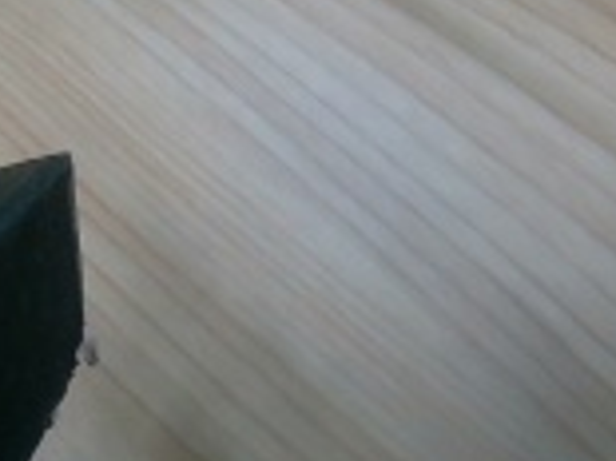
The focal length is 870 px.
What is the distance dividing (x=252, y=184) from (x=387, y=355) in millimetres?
35

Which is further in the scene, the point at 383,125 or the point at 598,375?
the point at 383,125

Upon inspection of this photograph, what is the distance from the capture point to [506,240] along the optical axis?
132 millimetres

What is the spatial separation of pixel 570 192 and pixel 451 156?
0.77 inches

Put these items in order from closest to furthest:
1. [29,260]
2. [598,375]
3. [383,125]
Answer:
[29,260], [598,375], [383,125]

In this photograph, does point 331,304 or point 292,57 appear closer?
point 331,304

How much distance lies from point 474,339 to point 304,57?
0.057m

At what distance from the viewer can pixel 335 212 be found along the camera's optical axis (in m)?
0.135

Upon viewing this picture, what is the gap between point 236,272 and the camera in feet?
0.430

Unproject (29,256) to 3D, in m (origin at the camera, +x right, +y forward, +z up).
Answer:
(-0.026, 0.082, -0.002)

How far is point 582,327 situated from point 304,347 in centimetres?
4.0

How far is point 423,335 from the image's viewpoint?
0.125m

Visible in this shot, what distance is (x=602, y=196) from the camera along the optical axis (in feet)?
0.440

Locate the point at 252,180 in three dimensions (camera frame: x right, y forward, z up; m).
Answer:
(-0.009, 0.138, 0.008)

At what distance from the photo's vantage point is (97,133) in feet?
0.470

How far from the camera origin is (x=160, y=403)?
12.2 centimetres

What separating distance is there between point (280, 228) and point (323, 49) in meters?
0.036

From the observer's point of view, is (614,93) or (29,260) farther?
(614,93)

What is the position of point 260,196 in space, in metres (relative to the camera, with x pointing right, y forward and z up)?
(-0.007, 0.137, 0.006)

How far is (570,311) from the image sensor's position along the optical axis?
12.6 cm

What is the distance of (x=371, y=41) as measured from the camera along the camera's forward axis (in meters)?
0.150

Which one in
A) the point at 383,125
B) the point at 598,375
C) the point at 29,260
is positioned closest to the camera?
the point at 29,260

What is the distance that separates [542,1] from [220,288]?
0.078m
